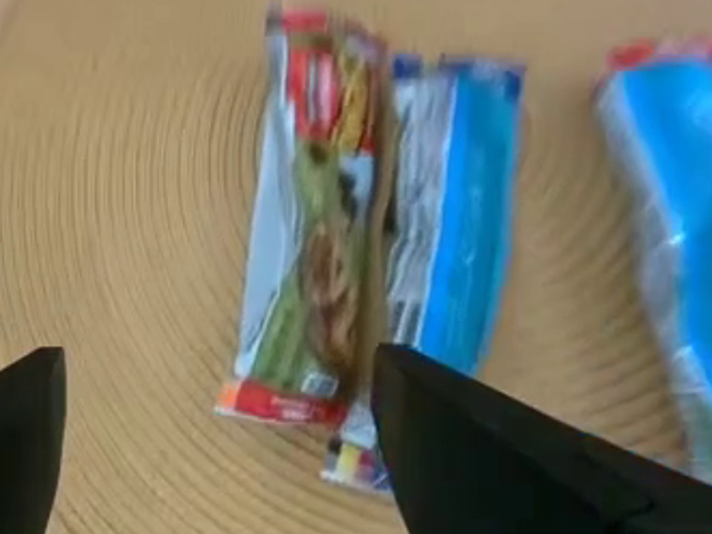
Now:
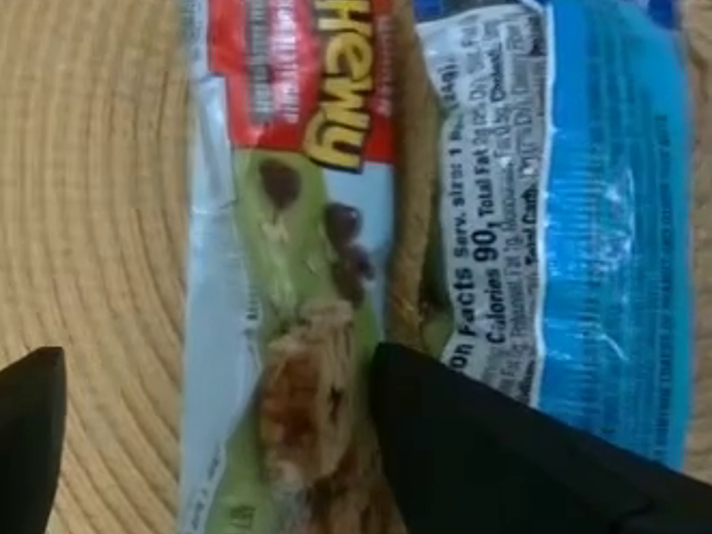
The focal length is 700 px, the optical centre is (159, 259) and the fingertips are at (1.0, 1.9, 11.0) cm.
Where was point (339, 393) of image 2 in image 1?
[341, 262]
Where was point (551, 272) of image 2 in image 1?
[444, 206]
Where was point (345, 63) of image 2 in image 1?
[353, 102]
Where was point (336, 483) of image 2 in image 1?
[337, 308]
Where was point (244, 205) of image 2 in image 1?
[298, 162]
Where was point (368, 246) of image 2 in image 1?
[359, 194]
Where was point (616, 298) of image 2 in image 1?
[472, 231]
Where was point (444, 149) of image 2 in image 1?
[401, 148]
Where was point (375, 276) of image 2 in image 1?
[362, 209]
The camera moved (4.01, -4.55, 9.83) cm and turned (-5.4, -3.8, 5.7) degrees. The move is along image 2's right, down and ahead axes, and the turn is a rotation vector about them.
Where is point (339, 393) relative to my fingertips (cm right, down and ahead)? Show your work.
Same point in image 1: (341, 262)
Lens distortion: small
Corrected for the turn = (341, 262) rotated by (5.4, 3.8, -5.7) degrees = (389, 174)
Shift in y = 174 - 393 = -219 px
Pixels from centre = 174 - 259 = -85 px
Depth = (focal length * move down - pixels from centre * move ahead) / shift = (700 * (-4.55) - (-85) * 9.83) / (-219) = (-3185 - (-835.55)) / (-219) = -2349.45 / (-219) = 10.7 cm
Right of the camera = (x - centre x) * depth / focal length = (339 - 159) * 10.7 / 700 = 2.8 cm
Down from the camera = (y - centre y) * depth / focal length = (393 - 259) * 10.7 / 700 = 2.0 cm
Offset = (right, down, depth) - fingertips = (2.8, 2.0, 10.7) - (1.0, 1.9, 11.0) = (1.8, 0.1, -0.3) cm
Would the fingertips close on that exact spot? yes
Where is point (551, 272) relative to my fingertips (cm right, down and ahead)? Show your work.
Same point in image 1: (444, 206)
Lens distortion: small
Corrected for the turn = (444, 206) rotated by (5.4, 3.8, -5.7) degrees = (494, 105)
Shift in y = 105 - 272 = -167 px
Pixels from centre = 105 - 259 = -154 px
Depth = (focal length * move down - pixels from centre * move ahead) / shift = (700 * (-4.55) - (-154) * 9.83) / (-167) = (-3185 - (-1513.82)) / (-167) = -1671.18 / (-167) = 10.0 cm
Right of the camera = (x - centre x) * depth / focal length = (551 - 159) * 10.0 / 700 = 5.6 cm
Down from the camera = (y - centre y) * depth / focal length = (272 - 259) * 10.0 / 700 = 0.2 cm
Offset = (right, down, depth) - fingertips = (5.6, 0.2, 10.0) - (1.0, 1.9, 11.0) = (4.6, -1.7, -1.0) cm
Would the fingertips close on that exact spot? no
